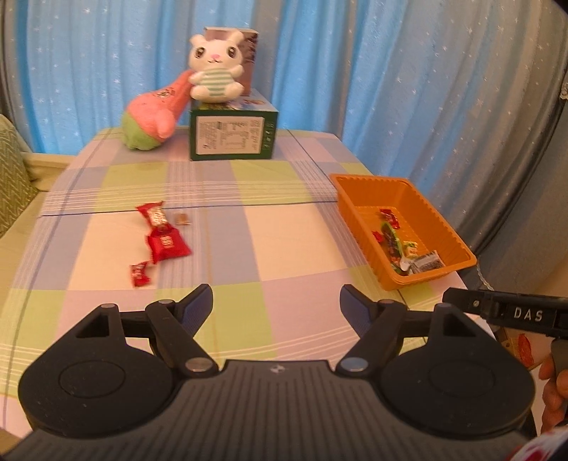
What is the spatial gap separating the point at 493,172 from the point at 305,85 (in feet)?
3.272

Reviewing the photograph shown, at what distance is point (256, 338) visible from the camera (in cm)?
30.5

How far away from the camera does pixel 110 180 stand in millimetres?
488

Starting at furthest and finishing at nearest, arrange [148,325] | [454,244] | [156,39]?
[156,39] > [454,244] > [148,325]

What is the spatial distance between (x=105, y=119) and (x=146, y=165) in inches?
24.41

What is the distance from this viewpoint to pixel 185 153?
612mm

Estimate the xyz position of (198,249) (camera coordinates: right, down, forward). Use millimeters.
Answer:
(-122, 40, 398)

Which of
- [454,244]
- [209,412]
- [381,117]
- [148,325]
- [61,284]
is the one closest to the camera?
[209,412]

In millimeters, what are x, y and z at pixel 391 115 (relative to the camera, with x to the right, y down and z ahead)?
(423, -405, 862)

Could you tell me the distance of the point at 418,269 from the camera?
407mm

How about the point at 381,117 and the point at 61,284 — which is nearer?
the point at 61,284

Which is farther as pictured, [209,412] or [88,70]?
[88,70]

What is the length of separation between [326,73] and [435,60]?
1.400 feet

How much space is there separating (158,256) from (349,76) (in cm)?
76.5

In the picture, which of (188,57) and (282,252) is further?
(188,57)

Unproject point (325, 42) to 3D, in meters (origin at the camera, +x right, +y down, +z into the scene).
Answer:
(0.160, -0.611, 0.730)

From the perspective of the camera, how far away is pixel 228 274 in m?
0.374

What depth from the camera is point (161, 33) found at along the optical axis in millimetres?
689

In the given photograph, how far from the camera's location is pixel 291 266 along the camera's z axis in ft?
1.331

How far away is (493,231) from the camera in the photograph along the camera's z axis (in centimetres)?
106.7

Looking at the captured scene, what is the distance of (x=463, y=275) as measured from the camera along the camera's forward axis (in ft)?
3.975

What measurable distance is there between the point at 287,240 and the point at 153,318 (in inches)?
14.59

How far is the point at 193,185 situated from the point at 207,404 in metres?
0.511
